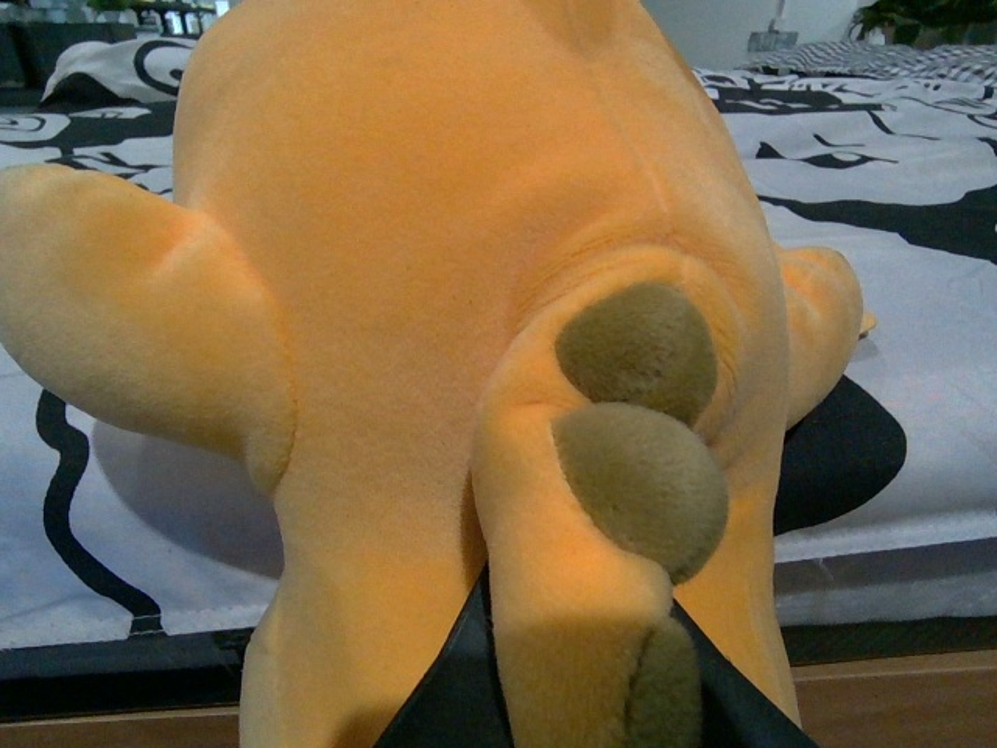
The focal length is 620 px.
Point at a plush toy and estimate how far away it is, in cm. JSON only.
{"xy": [469, 265], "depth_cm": 9.3}
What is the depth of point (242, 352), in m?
0.10
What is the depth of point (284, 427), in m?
0.10
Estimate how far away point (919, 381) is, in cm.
18.3
